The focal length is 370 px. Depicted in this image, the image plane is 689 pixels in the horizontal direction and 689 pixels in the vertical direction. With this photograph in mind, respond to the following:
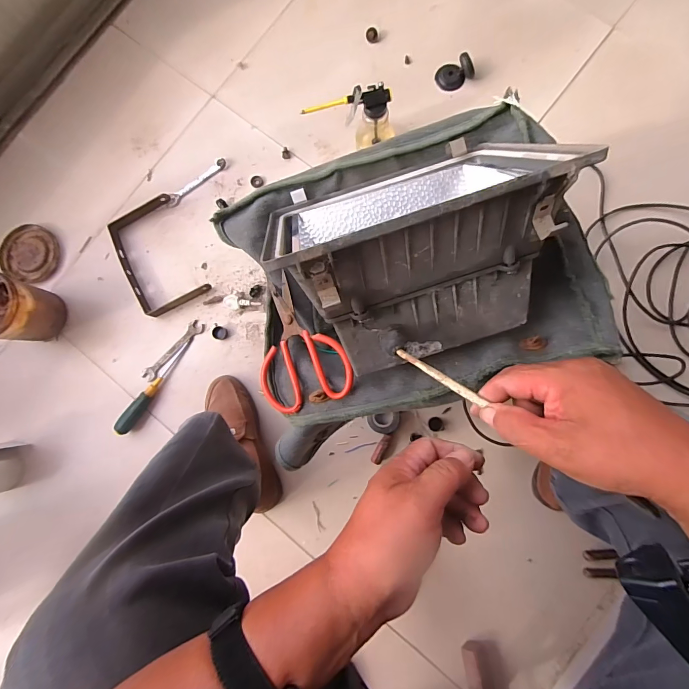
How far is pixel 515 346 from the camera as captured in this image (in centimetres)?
40.7

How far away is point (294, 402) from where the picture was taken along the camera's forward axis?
0.430m

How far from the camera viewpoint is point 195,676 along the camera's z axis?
213mm

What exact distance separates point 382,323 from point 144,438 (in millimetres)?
643

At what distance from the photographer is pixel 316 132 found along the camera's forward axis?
0.786m

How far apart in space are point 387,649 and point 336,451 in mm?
388

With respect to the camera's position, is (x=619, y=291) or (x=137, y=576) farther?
(x=619, y=291)

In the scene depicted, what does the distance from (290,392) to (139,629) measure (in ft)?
0.790

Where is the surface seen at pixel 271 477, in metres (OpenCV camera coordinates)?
(-0.135, 0.246, 0.694)

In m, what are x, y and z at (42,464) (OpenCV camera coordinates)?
(-0.645, 0.257, 0.802)

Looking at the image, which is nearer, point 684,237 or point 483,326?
point 483,326

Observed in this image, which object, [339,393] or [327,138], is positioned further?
[327,138]

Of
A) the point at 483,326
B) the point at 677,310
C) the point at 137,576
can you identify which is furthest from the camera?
the point at 677,310

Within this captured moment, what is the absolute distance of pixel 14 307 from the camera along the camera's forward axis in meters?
0.663

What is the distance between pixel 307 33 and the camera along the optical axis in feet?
2.586

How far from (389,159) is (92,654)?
19.88 inches

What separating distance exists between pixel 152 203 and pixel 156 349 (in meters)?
0.300

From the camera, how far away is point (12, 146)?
2.658 feet

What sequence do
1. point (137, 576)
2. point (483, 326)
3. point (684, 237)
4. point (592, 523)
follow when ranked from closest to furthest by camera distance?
point (137, 576)
point (483, 326)
point (592, 523)
point (684, 237)

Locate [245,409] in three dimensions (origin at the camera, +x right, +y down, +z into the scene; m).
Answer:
(-0.186, 0.121, 0.704)

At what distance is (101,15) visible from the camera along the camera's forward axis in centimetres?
84.5

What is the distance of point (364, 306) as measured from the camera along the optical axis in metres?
0.337

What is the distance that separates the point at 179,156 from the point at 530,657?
116.3 cm
